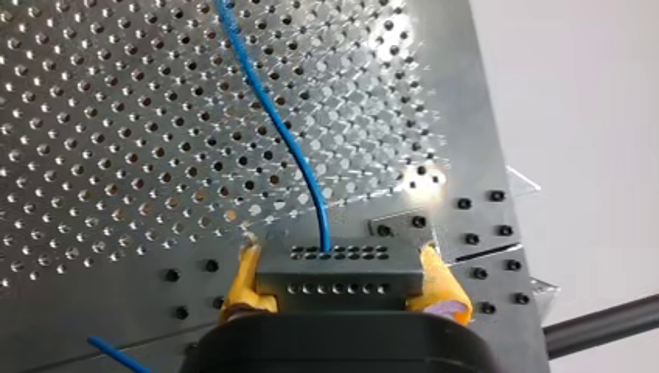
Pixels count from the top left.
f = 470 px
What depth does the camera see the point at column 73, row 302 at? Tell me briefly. Along the camera's viewing axis, the point at column 73, row 302 is 35.5 centimetres out.
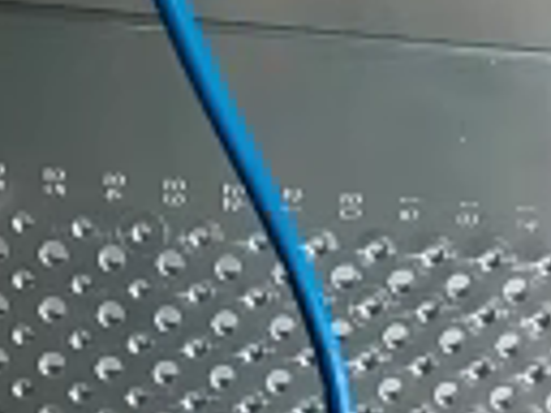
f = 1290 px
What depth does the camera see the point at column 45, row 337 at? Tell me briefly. Along the camera's viewing axis, the point at column 45, row 337 is 45.6 centimetres out.
